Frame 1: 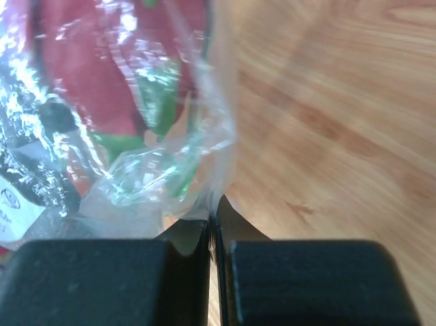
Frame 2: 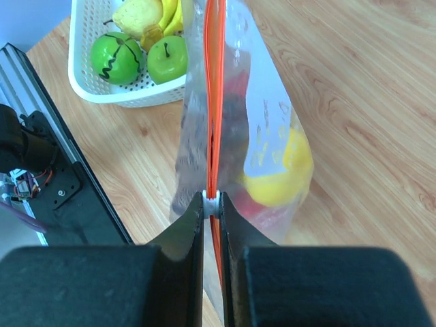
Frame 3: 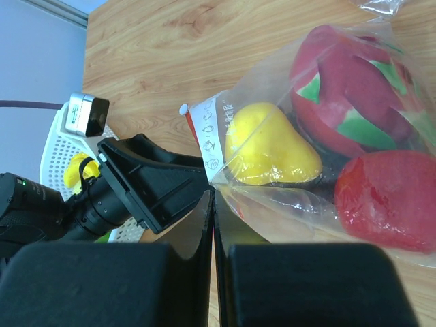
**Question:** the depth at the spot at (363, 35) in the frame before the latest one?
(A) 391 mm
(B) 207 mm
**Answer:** A

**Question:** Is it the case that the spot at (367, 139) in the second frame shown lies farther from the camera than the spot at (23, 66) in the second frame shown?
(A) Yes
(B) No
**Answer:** B

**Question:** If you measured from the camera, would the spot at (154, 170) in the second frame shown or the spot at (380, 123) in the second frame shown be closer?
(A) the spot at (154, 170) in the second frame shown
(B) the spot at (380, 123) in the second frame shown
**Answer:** B

